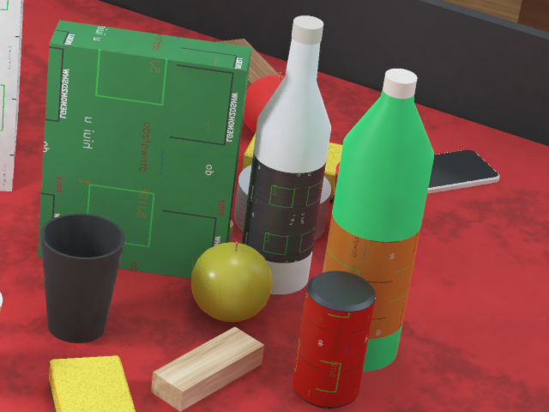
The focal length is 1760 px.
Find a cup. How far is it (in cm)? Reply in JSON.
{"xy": [80, 278], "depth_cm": 169.7}
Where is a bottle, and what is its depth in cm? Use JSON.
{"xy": [383, 208], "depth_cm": 166.5}
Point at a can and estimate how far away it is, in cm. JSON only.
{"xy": [333, 339], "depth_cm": 166.0}
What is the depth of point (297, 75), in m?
1.754
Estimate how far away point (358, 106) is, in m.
2.251
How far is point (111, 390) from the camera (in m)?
1.643
